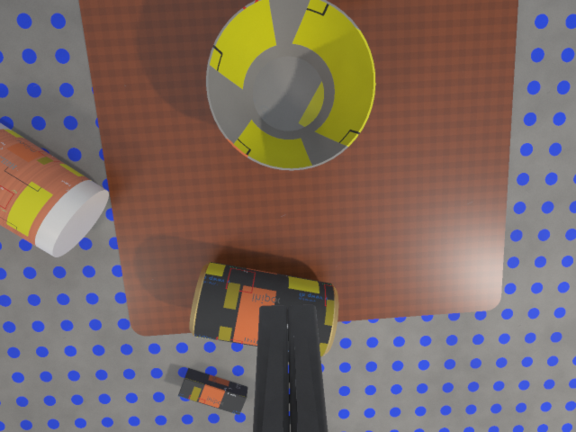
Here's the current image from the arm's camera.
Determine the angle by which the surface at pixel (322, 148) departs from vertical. 25°
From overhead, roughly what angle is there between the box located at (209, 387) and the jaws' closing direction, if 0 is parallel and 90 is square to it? 22°
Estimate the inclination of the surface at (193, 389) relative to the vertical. 90°
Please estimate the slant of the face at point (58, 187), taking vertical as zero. 42°
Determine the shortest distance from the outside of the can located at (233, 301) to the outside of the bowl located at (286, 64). 10.0 centimeters
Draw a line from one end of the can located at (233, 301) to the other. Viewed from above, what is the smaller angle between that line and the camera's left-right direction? 11°
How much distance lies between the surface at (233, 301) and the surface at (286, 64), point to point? 20.6 centimeters
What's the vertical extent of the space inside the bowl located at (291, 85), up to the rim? 5.8 centimeters
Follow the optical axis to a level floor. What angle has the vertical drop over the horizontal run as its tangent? 78°
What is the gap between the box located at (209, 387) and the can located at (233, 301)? 6.3 centimeters
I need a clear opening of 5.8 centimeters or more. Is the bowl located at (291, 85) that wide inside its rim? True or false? true
